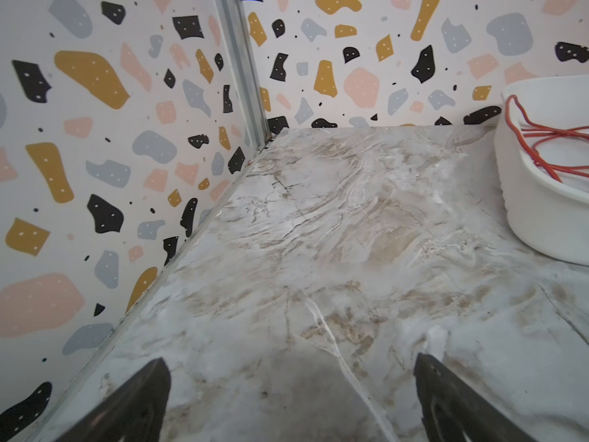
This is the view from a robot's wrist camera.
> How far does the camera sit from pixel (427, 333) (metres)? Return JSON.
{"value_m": 0.175}
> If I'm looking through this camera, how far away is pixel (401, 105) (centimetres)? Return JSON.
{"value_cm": 42.0}
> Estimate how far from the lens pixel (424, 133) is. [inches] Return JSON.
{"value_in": 15.4}
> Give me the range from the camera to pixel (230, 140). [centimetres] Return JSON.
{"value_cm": 45.2}
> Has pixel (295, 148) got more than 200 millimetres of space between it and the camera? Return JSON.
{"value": true}
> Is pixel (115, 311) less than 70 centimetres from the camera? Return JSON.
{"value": true}
